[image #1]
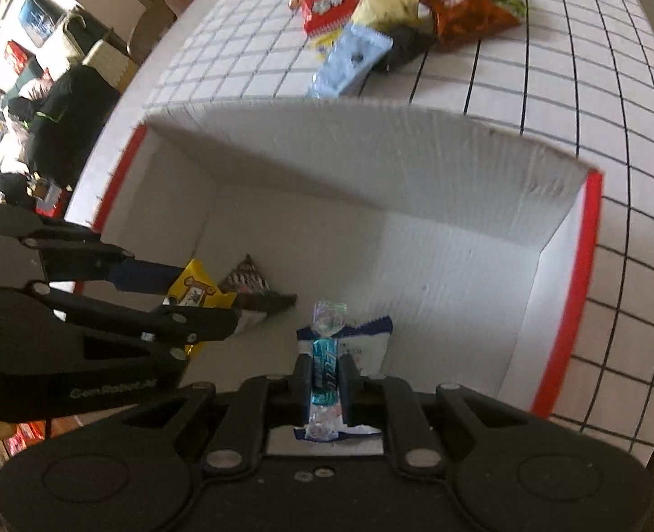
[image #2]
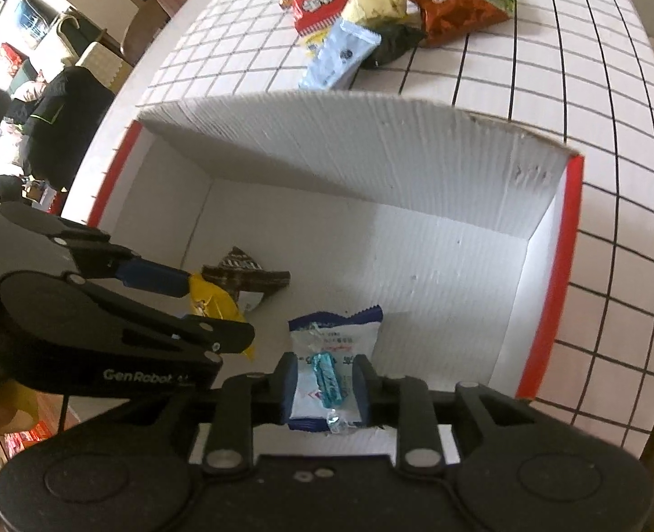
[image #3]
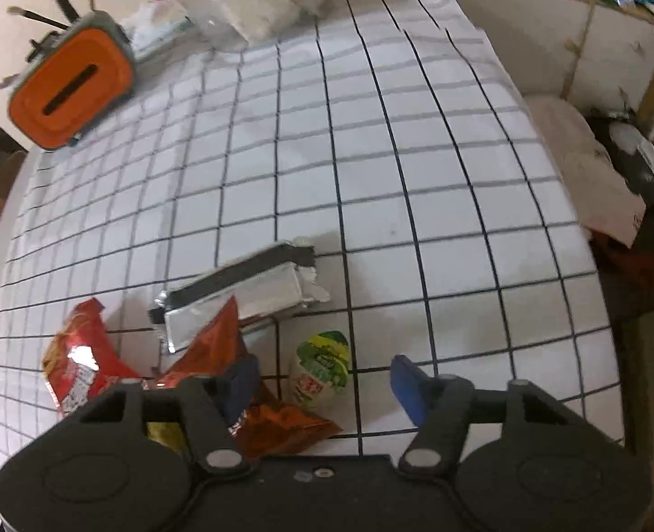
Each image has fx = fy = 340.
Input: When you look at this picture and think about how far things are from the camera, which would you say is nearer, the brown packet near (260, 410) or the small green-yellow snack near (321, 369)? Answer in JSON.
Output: {"result": "brown packet"}
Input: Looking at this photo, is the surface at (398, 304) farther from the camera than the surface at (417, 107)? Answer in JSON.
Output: {"result": false}
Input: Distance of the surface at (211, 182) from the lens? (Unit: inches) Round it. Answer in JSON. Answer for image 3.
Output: {"result_in": 11}
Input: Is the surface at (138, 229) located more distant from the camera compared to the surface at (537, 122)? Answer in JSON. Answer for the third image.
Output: {"result": false}
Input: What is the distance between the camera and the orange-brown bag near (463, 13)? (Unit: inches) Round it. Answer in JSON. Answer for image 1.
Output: {"result_in": 9}
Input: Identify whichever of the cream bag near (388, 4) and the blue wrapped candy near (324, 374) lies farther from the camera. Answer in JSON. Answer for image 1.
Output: {"result": "cream bag"}
